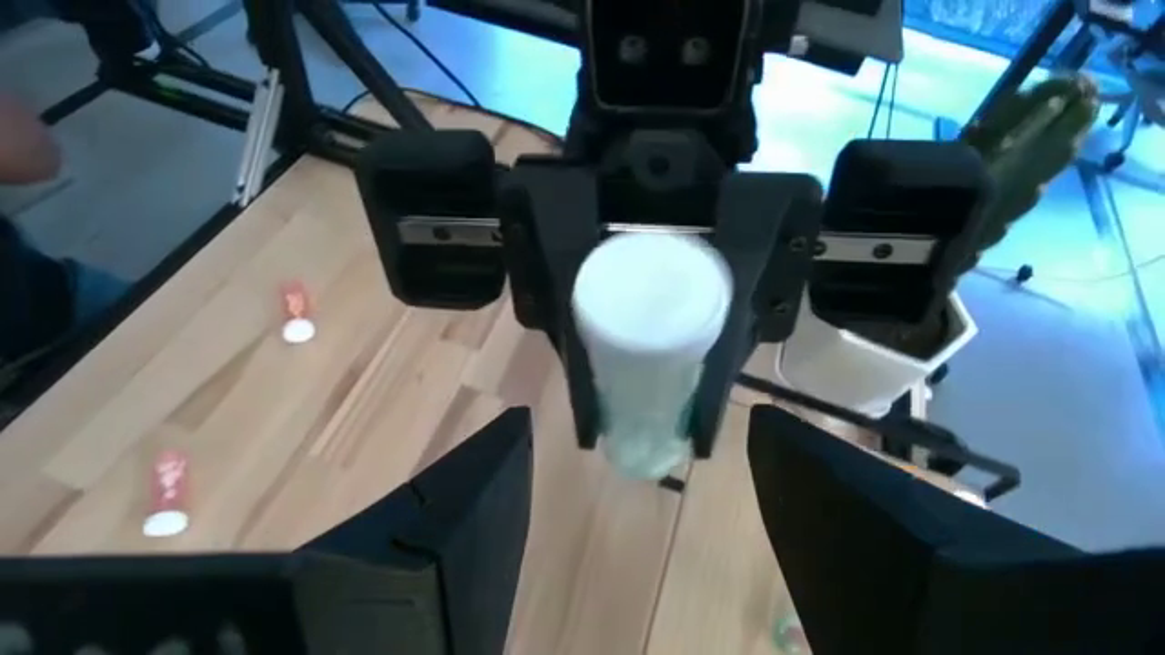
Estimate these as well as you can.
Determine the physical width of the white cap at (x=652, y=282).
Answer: 2.6 centimeters
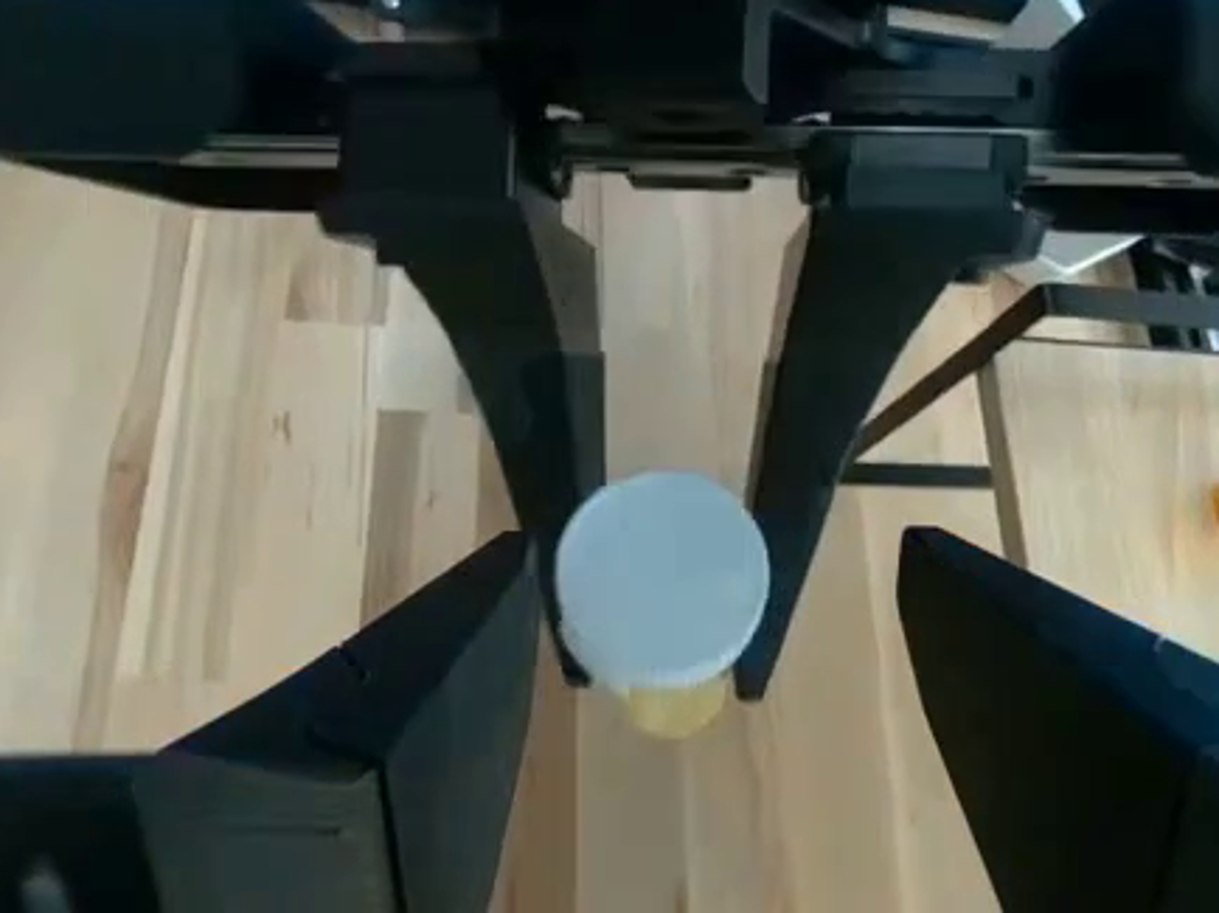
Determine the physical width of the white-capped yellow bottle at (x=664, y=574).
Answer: 2.5 centimeters
